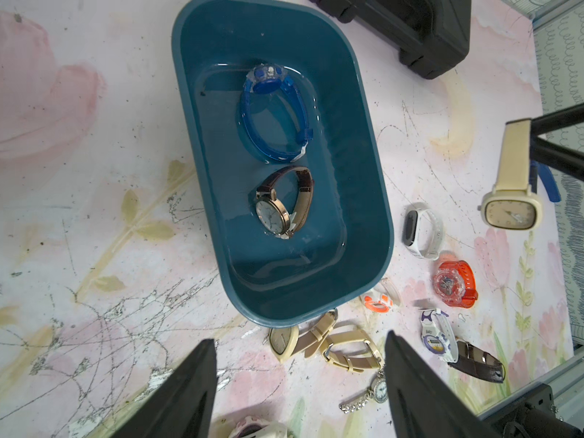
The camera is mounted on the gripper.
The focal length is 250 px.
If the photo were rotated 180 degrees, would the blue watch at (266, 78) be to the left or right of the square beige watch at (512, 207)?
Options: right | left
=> right
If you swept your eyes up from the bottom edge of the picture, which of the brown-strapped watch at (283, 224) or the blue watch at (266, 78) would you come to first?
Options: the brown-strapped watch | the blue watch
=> the brown-strapped watch
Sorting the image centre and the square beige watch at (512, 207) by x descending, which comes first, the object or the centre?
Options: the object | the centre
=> the object
